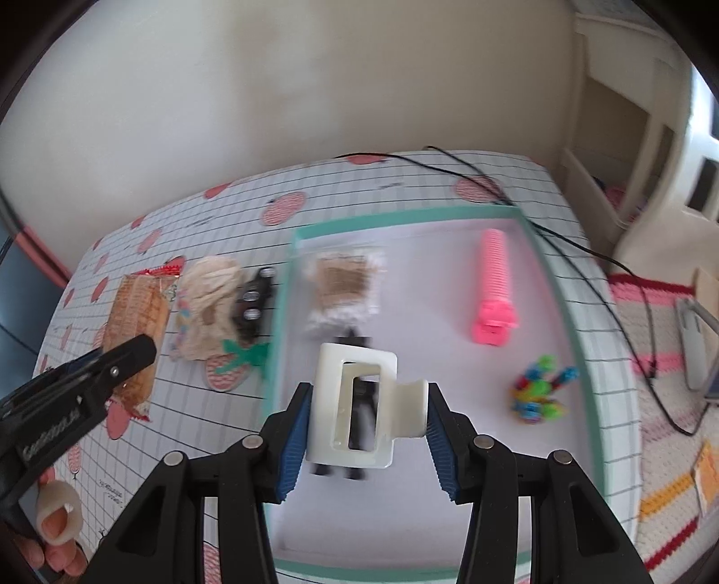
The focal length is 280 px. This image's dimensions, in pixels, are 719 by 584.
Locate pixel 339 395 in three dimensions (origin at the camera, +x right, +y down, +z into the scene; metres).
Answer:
(-0.010, 0.031, 0.107)

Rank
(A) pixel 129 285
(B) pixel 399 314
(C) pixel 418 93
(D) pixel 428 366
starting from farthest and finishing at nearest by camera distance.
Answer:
1. (C) pixel 418 93
2. (B) pixel 399 314
3. (D) pixel 428 366
4. (A) pixel 129 285

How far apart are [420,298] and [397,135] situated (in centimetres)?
34.6

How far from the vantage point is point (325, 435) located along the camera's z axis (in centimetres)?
10.0

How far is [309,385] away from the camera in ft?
0.363

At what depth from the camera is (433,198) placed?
300 mm

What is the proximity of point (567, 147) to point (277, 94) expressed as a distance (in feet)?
1.673

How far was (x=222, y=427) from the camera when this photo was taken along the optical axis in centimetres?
20.4

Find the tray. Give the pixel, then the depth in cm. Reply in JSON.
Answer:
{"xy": [537, 314], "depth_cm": 20.1}

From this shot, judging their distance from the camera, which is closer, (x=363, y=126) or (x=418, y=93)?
(x=418, y=93)

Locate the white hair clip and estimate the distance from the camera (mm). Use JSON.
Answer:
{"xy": [360, 409], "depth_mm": 174}

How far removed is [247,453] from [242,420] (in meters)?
0.158

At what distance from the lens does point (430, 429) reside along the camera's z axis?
0.324 feet

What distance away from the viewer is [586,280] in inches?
8.02

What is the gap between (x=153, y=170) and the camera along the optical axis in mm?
454

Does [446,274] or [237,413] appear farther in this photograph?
[446,274]

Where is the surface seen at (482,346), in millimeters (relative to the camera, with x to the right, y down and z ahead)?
(90, 22, 198)

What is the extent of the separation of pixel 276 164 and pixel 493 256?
0.458 metres

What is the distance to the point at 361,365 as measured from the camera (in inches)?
4.51
